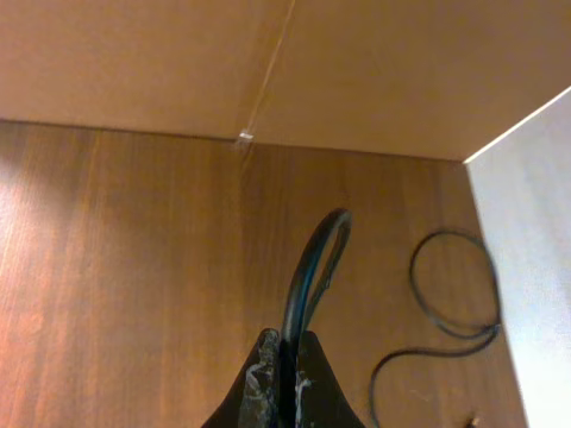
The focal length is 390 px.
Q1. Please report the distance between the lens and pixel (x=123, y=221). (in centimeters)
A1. 50.8

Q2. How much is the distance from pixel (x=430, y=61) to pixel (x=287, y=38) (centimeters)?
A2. 17.1

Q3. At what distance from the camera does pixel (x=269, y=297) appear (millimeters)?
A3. 525

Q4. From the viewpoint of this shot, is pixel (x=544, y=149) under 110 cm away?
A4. Yes

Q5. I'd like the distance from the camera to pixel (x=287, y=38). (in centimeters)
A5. 40.2

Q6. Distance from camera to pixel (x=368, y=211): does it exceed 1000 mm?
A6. No

